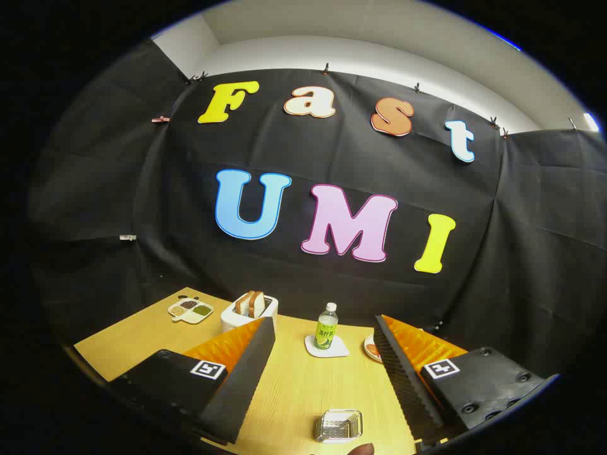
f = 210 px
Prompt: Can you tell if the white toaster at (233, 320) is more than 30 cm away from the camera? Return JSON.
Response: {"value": true}

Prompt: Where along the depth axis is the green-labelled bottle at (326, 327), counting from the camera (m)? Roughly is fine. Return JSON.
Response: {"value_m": 0.56}

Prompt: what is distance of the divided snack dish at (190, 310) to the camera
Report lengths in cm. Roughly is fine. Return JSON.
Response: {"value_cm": 71}

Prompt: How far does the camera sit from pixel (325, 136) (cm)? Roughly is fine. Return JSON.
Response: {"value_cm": 81}

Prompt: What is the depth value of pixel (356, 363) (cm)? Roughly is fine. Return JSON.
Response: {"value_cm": 51}

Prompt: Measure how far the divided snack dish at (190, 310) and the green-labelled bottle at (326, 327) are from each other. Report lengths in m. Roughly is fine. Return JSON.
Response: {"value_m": 0.57}

